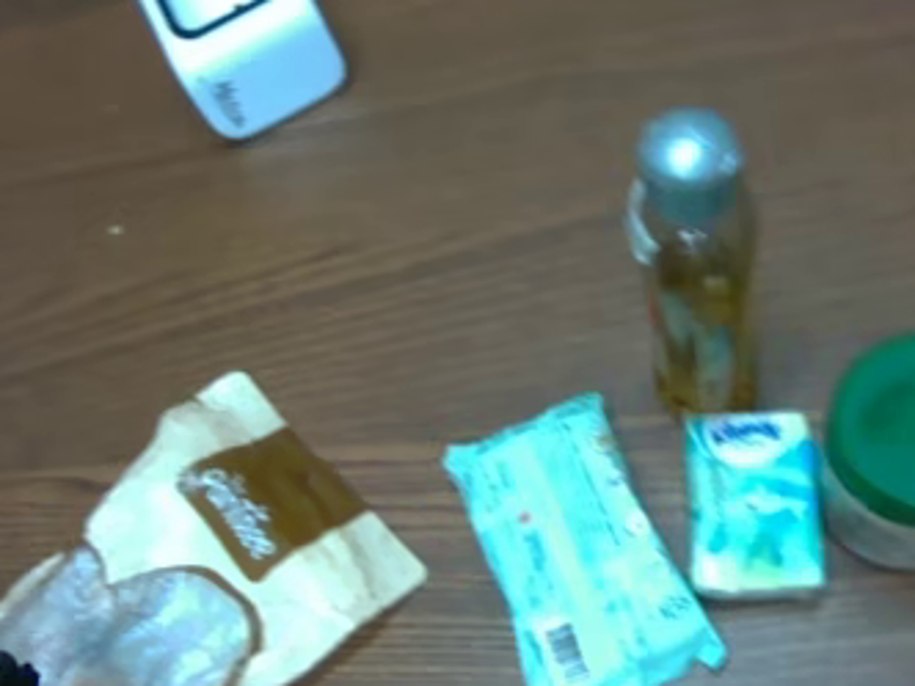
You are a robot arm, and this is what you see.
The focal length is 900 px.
what depth is the bottle at (690, 210) at

11.1 inches.

How far does the small Kleenex pack at (615, 632) lie from the point of view of this shot?

13.9 inches.

The bottle at (690, 210) width?

1.5 inches.

